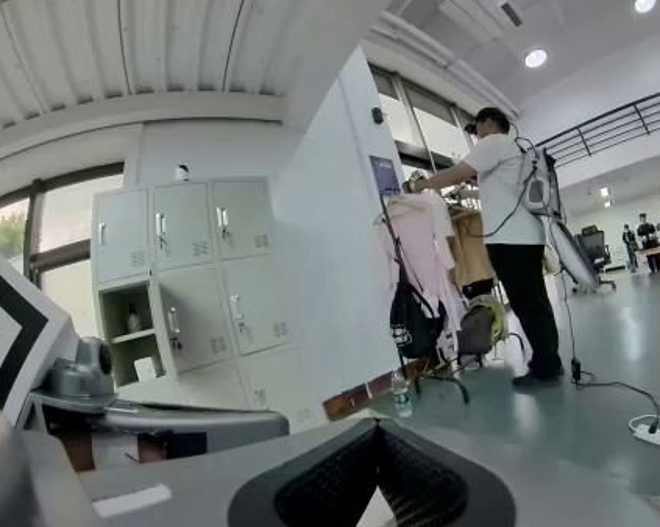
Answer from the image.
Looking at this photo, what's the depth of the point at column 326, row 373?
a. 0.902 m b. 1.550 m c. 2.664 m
b. 1.550 m
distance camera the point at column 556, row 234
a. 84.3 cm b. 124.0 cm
a. 84.3 cm
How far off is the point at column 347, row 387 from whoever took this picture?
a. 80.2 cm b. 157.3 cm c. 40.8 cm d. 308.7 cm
b. 157.3 cm
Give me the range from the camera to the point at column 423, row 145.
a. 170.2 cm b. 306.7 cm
b. 306.7 cm
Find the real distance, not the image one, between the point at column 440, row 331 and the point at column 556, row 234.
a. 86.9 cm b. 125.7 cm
a. 86.9 cm
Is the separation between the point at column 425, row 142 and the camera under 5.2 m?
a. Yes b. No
a. Yes
